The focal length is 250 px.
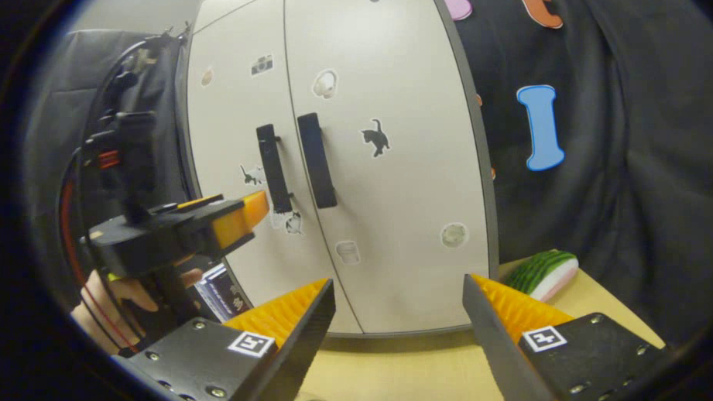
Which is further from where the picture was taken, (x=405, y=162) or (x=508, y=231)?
(x=508, y=231)

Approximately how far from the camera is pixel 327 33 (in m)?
0.30

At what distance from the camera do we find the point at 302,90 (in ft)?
1.08

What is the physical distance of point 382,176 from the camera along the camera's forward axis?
0.33 metres

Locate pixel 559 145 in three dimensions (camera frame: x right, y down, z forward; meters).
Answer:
(0.631, -0.182, 0.567)

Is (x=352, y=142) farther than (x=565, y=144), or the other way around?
(x=565, y=144)

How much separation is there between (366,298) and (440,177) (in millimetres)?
259

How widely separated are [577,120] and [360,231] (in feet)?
2.57

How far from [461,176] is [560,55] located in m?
0.73

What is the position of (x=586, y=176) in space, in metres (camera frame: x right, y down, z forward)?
(0.753, -0.071, 0.552)

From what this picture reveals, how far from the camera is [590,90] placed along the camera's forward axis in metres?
0.46

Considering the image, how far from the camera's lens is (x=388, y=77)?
0.969ft

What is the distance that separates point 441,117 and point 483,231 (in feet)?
0.62

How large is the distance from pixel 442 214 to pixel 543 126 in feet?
1.91

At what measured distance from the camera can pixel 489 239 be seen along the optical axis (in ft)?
1.02

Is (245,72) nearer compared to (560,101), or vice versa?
(245,72)

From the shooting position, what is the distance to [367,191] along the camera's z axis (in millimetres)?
344

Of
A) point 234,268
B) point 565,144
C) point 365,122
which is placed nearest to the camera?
point 365,122

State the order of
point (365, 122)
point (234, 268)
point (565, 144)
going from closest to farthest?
point (365, 122) → point (234, 268) → point (565, 144)

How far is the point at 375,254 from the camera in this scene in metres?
0.37

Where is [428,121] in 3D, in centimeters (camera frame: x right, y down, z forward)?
(9.2, -11.7, 29.7)

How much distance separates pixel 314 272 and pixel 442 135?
31.7cm

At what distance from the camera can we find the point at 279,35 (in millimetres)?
310
